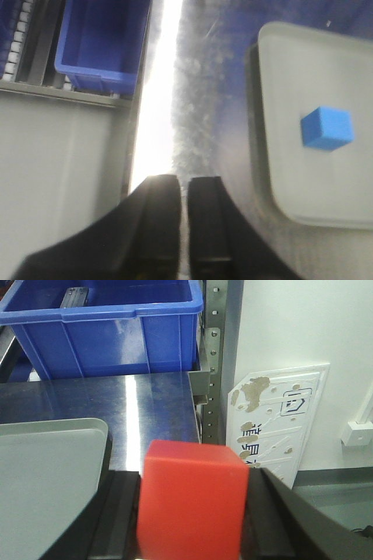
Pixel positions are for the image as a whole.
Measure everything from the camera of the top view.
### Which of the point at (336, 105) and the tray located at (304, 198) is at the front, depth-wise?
the tray located at (304, 198)

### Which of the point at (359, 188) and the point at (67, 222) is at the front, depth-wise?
the point at (359, 188)

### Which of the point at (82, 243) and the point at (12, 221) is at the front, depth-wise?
the point at (82, 243)

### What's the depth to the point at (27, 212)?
93.5 cm

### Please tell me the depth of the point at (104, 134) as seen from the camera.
102.4 cm

